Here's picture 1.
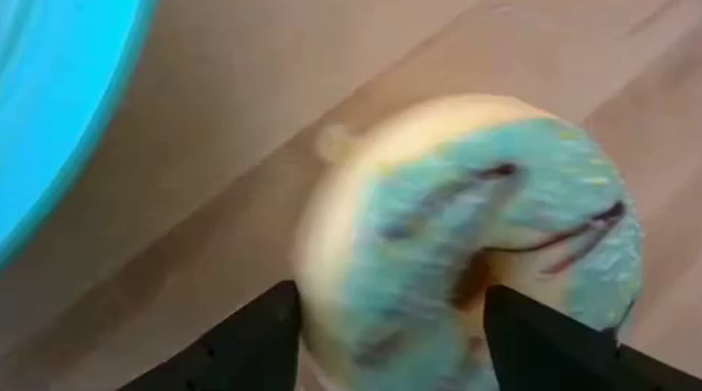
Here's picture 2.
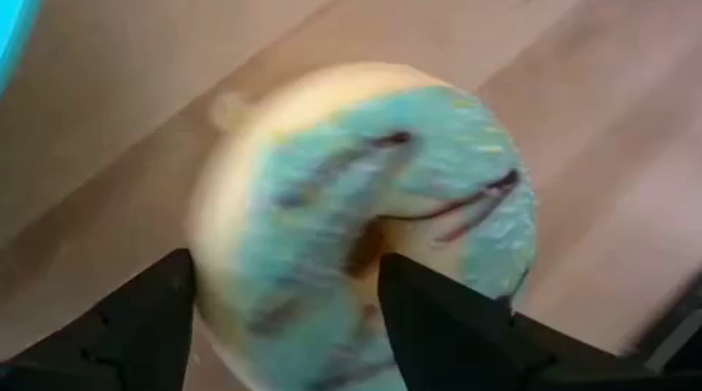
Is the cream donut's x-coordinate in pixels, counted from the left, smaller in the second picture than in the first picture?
yes
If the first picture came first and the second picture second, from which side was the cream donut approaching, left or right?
right
